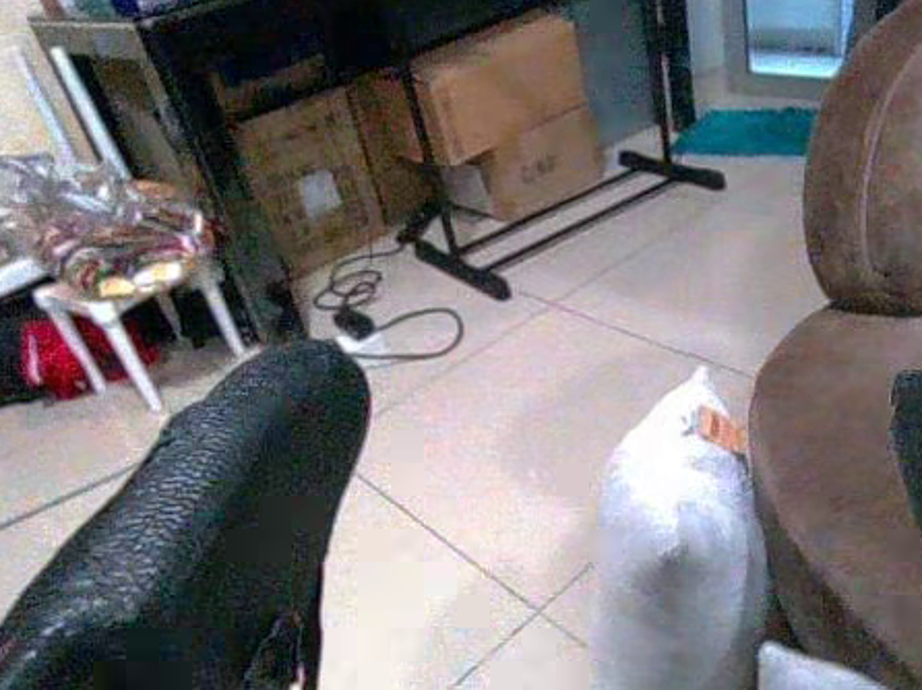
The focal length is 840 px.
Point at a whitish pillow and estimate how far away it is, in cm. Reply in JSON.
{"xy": [683, 567], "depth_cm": 64.2}
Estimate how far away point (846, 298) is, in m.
0.84
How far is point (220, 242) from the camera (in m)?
1.64
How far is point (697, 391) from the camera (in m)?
0.81
